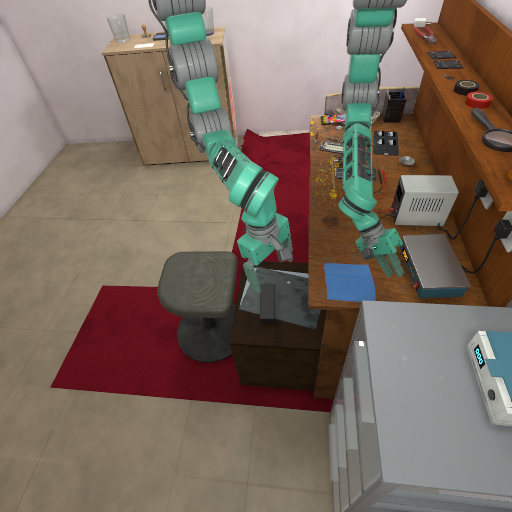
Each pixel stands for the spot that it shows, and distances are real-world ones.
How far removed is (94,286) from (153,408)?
2.894 feet

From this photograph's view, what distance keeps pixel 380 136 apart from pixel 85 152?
266.6 cm

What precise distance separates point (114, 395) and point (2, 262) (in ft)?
4.396

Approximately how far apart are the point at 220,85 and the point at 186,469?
231.6 centimetres

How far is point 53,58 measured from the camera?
8.924 feet

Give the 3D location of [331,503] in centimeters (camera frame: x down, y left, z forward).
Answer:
(93.8, -28.6, 131.2)

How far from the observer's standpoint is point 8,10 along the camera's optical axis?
248.7 centimetres

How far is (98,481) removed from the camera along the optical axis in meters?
1.411

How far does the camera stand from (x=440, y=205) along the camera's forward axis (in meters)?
1.115

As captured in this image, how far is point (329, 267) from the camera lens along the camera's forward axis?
1.098 m

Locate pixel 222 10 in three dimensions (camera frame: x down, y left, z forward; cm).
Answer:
(-174.4, 23.8, 245.9)

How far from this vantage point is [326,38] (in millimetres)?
2575

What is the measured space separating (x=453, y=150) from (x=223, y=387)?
4.496 ft

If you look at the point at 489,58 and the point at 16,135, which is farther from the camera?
the point at 16,135

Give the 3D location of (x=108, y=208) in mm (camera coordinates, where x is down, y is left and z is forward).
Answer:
(-355, 1103, 2588)

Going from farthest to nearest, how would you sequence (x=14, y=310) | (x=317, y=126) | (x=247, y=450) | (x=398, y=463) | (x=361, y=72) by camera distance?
(x=14, y=310) > (x=317, y=126) > (x=247, y=450) > (x=361, y=72) > (x=398, y=463)

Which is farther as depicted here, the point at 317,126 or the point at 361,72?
the point at 317,126

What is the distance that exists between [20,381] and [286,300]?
4.594 feet

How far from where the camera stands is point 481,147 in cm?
81.2

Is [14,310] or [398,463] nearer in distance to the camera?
[398,463]

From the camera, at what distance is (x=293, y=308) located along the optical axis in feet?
4.591

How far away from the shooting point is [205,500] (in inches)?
52.92

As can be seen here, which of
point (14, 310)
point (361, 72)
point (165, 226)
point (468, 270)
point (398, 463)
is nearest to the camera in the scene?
point (398, 463)
